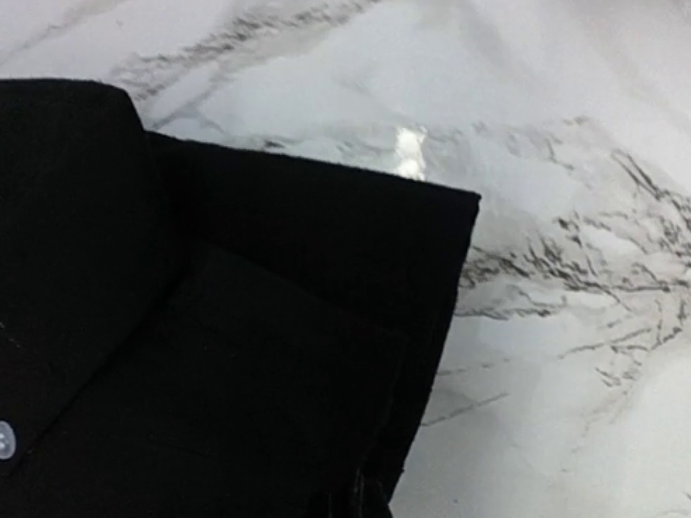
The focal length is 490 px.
How far into the scene is pixel (522, 424), counting from the camera? -> Looking through the camera, pixel (522, 424) is about 5 in away.
the depth at pixel (138, 34)? -> Looking through the camera, pixel (138, 34) is about 6 in away.
What's the camera depth reading for pixel (355, 344)? -> The depth of pixel (355, 344) is 5 in.
What distance separates pixel (231, 303) from the camera? -> The range from the camera to pixel (231, 303) is 5 in.
2 in — is pixel (18, 335) closer than that to the camera? Write 1 for yes and 0 for no. -> 0
Estimate the distance from the camera to pixel (398, 28). -> The distance between the lens and pixel (398, 28) is 6 in.
how far is it pixel (532, 249) to pixel (355, 344) -> Straight-line distance, pixel (532, 249) to pixel (355, 344): 2 in.
Tell me the distance from the camera to pixel (532, 249). -> In camera coordinates, pixel (532, 249) has a depth of 5 in.
